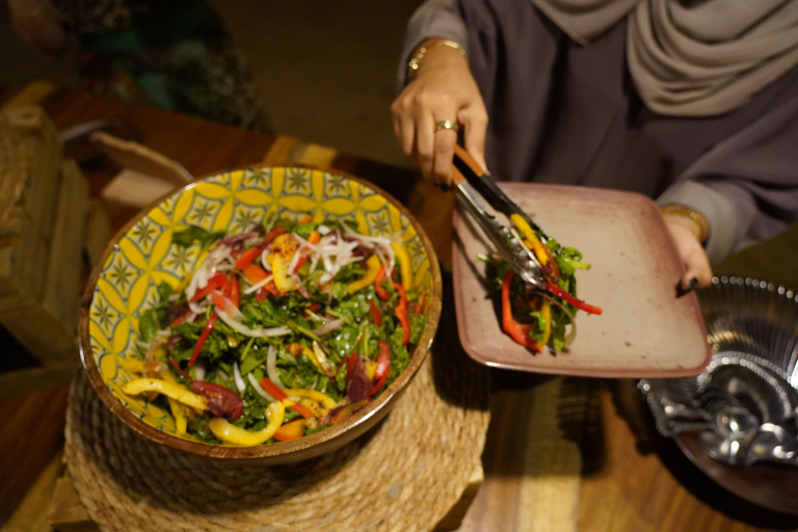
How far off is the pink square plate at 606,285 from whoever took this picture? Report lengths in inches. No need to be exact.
It's roughly 20 in from the lens.

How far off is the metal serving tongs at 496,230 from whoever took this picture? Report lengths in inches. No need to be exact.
It's roughly 19 in from the lens.

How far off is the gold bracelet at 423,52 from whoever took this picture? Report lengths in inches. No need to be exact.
It's roughly 24 in from the lens.

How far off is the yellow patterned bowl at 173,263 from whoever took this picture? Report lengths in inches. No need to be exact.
It's roughly 21 in from the lens.

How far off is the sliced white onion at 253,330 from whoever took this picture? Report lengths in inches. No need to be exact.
It's roughly 18 in from the lens.

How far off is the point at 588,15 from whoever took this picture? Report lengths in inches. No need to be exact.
It's roughly 24 in from the lens.

